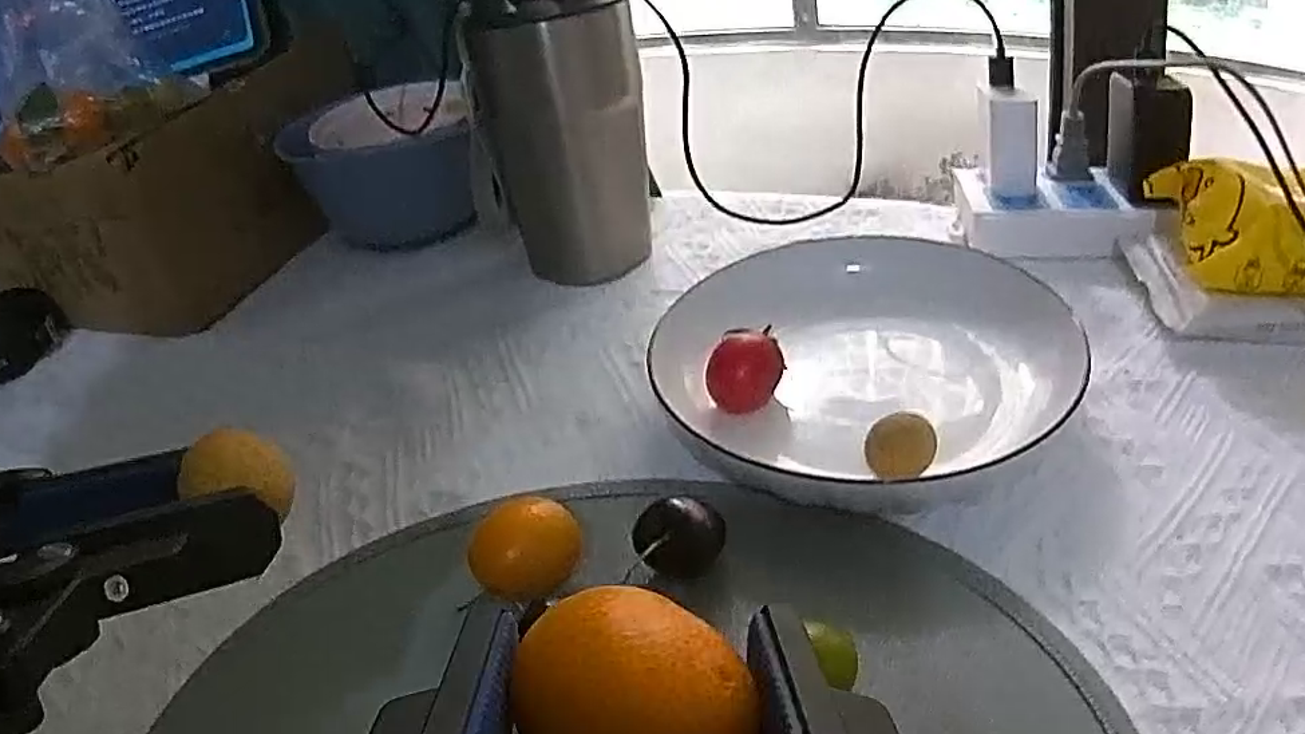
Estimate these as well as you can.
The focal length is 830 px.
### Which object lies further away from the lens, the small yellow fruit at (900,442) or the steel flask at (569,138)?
the steel flask

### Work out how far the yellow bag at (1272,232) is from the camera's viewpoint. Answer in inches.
roughly 11.1 in

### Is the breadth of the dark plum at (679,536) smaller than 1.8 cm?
no

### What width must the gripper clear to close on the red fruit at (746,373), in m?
roughly 0.031 m

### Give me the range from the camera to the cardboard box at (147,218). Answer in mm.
roughly 417 mm

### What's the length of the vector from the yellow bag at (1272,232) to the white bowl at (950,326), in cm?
roughly 16.5 cm

